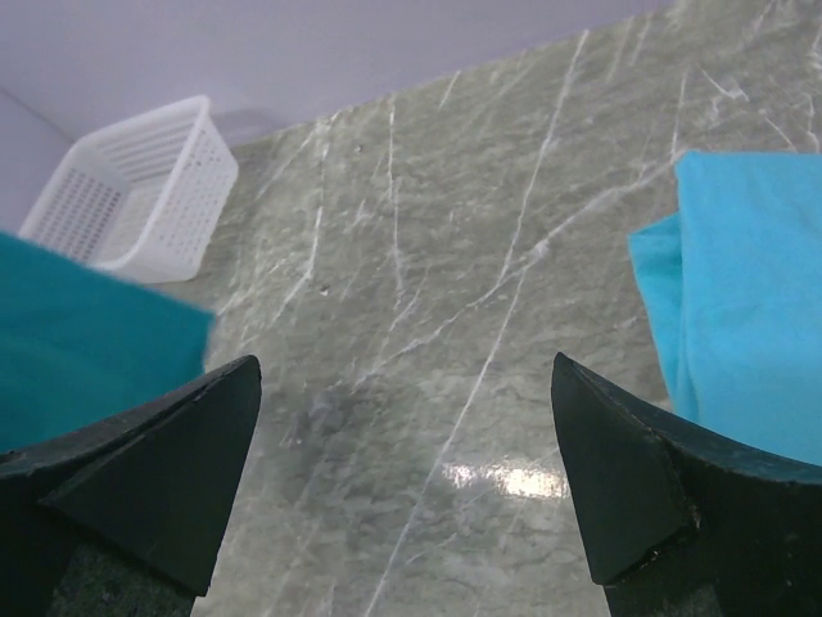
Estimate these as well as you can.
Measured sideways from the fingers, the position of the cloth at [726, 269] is 16.4 cm right.
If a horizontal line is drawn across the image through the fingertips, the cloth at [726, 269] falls above it.
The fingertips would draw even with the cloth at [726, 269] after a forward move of 10.3 cm.
